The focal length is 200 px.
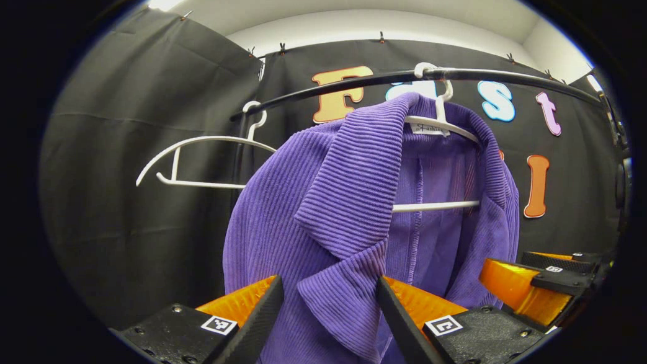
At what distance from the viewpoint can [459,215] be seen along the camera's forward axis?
0.21m

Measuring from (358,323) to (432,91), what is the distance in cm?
87.8

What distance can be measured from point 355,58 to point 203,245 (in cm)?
112.2

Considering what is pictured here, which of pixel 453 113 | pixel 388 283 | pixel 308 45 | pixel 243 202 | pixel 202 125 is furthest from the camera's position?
pixel 308 45

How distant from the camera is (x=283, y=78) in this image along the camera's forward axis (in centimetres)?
87.8

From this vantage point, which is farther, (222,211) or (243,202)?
(222,211)

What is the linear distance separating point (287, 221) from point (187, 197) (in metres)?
0.62

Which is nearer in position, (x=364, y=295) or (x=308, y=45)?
(x=364, y=295)

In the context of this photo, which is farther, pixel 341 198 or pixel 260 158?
pixel 260 158

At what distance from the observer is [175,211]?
520 millimetres

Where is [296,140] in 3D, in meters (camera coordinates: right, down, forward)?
(-0.021, -0.037, 0.150)

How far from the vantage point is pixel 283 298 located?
0.13 metres

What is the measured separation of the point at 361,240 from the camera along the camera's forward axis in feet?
0.40

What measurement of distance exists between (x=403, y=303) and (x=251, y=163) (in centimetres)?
89.7

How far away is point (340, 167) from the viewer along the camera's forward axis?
134 millimetres

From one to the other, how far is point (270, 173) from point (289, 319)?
13.6 cm

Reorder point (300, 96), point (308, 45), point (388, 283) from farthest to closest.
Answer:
point (308, 45)
point (300, 96)
point (388, 283)

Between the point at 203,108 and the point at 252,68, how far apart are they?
486mm

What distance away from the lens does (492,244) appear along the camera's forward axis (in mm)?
159

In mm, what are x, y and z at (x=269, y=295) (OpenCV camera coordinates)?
(-36, 83, 104)

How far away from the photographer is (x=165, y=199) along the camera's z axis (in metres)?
0.48

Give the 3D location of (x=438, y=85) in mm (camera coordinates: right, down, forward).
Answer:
(477, -463, 644)

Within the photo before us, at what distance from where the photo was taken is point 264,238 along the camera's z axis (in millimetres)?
139
